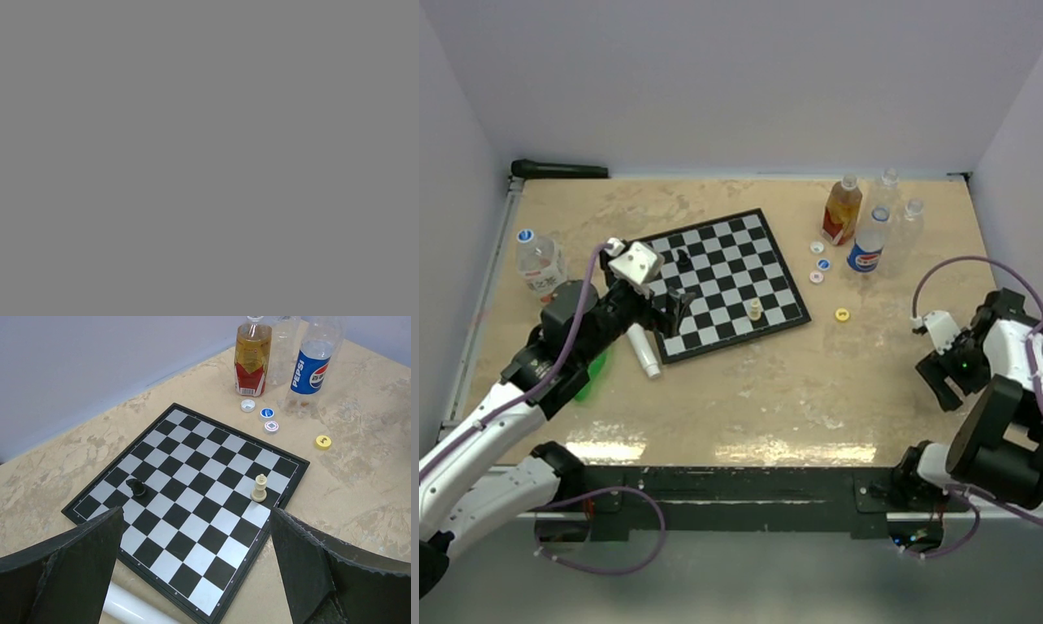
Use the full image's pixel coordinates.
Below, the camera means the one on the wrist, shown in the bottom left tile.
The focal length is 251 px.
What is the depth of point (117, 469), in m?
0.467
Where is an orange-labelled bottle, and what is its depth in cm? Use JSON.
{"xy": [252, 354], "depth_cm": 49.8}
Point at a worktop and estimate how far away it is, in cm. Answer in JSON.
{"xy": [359, 482], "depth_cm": 44.1}
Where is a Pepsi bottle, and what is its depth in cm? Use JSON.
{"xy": [311, 364], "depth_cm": 43.0}
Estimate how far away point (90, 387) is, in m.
0.570
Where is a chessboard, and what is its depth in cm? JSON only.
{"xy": [193, 453], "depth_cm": 47.6}
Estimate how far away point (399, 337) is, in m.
0.613
